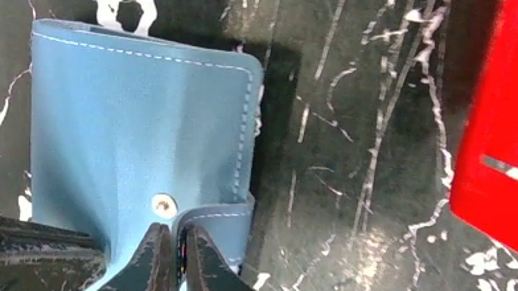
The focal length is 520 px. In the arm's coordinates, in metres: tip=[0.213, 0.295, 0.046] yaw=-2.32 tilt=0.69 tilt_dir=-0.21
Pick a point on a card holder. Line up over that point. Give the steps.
Card holder: at (143, 122)
Going straight down, the gripper lands at: (180, 241)
Offset right in the picture: about -0.019 m
Offset up in the picture: about 0.030 m
Picture right, in the arm's axes = (cos(yaw), sin(yaw)) = (cos(-2.32), sin(-2.32)) = (-0.681, -0.732)
Picture up, in the arm's axes = (-sin(yaw), cos(yaw)) = (0.732, -0.681)
Move = offset right * picture right + offset up * picture up = -0.019 * (-0.681, -0.732) + 0.030 * (0.732, -0.681) = (0.035, -0.007) m
New position = tip + move = (0.213, 0.295) + (0.035, -0.007) = (0.248, 0.288) m
Distance to move = sqrt(0.035^2 + (-0.007)^2) = 0.036 m
Lined up before moving (within 0.02 m)? 0.036 >= 0.02, so no
